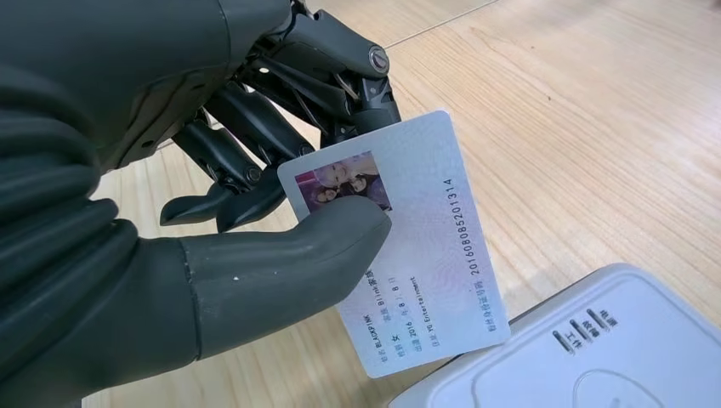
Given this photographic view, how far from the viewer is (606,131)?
0.627 ft

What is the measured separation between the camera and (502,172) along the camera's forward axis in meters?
0.19

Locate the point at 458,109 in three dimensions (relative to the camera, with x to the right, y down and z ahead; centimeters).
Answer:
(5.9, -6.0, 22.4)

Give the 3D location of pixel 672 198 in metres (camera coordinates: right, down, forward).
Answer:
(0.138, -0.004, 0.161)

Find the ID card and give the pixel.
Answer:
[400, 246]

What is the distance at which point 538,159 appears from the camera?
0.19m

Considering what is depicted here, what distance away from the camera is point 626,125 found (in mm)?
190

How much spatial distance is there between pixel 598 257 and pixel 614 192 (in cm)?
3.7

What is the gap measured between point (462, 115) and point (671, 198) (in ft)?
0.36

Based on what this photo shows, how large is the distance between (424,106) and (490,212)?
90mm

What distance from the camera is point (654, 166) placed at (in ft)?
0.57

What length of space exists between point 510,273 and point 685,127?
123 mm

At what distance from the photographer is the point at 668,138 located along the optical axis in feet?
0.59

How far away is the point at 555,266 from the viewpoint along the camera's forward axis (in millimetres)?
154

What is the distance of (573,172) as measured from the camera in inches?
7.09
